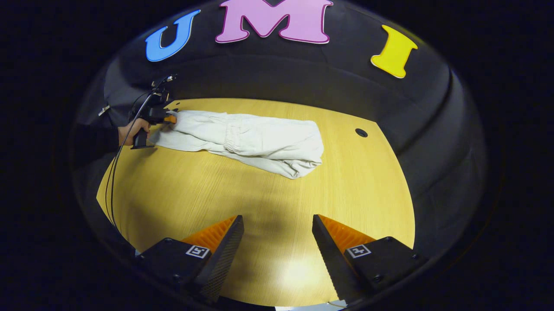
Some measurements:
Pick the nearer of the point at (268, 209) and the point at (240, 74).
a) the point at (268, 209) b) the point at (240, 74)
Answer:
a) the point at (268, 209)
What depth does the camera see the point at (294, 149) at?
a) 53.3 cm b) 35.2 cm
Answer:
b) 35.2 cm
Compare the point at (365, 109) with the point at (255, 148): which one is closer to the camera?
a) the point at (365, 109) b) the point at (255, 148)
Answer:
b) the point at (255, 148)
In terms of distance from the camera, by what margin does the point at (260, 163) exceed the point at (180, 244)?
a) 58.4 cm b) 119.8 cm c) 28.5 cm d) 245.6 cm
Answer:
c) 28.5 cm
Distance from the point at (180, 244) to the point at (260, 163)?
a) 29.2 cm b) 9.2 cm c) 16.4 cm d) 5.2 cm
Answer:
a) 29.2 cm
